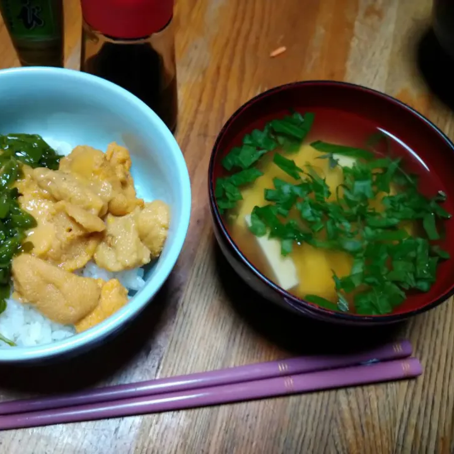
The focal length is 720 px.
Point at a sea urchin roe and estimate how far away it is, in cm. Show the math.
Position in the image: (84, 234)
Edges: (58, 322), (112, 143)
Apparent size = √((112 - 58)² + (322 - 143)²) = 187 px
Physical size ≈ 7.8 cm
Distance = focal length · physical size / apparent size = 720 · 7.8 / 187 = 30.0 cm
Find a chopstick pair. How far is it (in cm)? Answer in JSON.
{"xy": [186, 389], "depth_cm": 30.8}
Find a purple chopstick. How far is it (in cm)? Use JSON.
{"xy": [190, 399], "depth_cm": 30.5}
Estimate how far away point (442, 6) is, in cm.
35.5
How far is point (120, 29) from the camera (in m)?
0.31
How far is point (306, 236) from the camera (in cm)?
32.1
